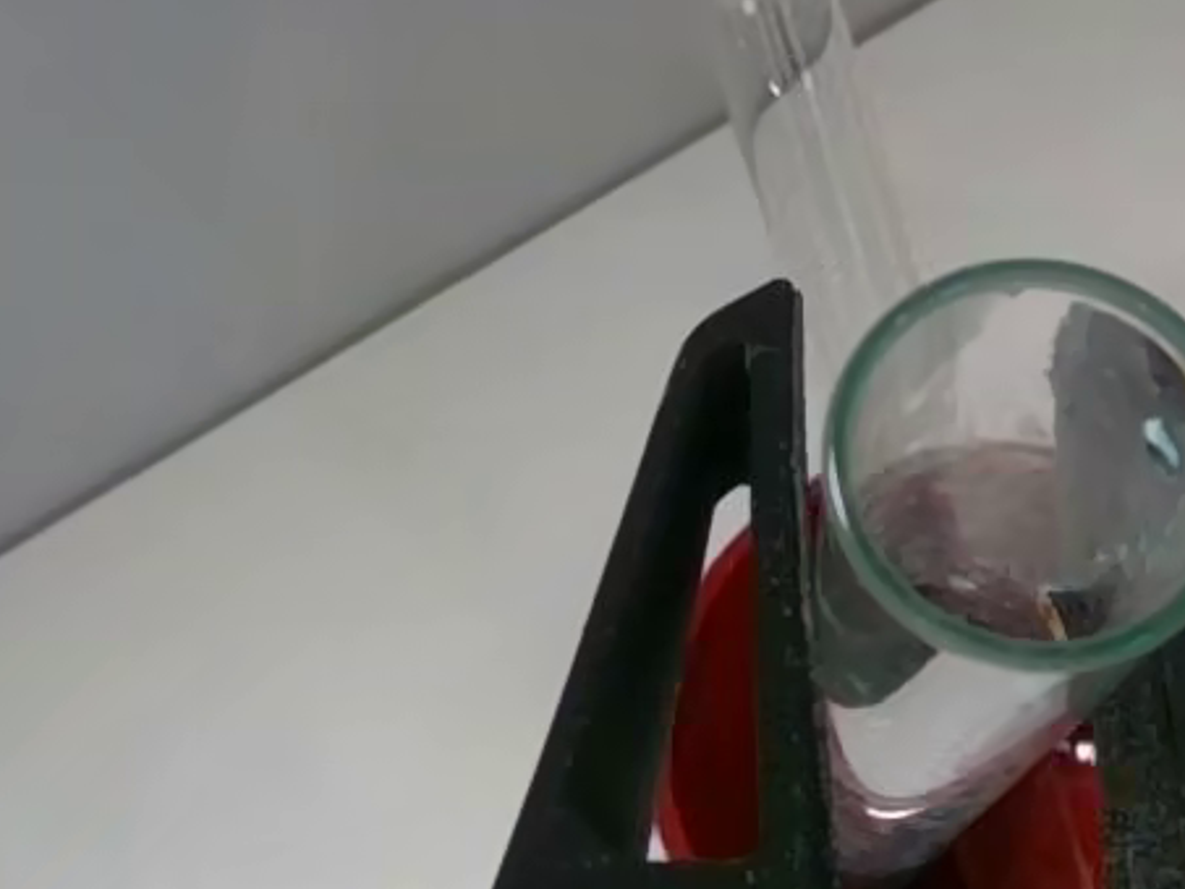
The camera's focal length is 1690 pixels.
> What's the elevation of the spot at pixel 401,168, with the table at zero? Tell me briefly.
It's 3.8cm up.
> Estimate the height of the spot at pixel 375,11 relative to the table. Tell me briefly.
It's 7.9cm up.
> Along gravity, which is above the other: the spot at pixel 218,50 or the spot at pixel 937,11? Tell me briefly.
The spot at pixel 218,50 is higher.
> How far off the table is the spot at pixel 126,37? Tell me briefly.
It's 10.3cm up.
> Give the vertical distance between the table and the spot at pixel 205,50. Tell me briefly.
It's 9.1cm up.
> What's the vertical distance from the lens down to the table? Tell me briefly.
It's 29.1cm up.
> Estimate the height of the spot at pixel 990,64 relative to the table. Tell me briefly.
Its height is 0.0cm.
